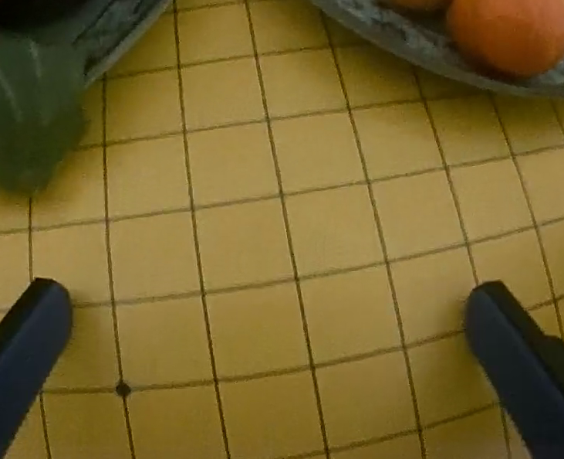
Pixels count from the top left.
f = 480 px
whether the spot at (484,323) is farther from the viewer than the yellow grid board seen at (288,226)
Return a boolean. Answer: false
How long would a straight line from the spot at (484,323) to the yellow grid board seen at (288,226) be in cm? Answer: 5.5
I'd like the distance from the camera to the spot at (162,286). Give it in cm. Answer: 11.8
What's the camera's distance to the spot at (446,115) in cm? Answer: 13.2
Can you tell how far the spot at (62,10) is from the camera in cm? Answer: 11.2
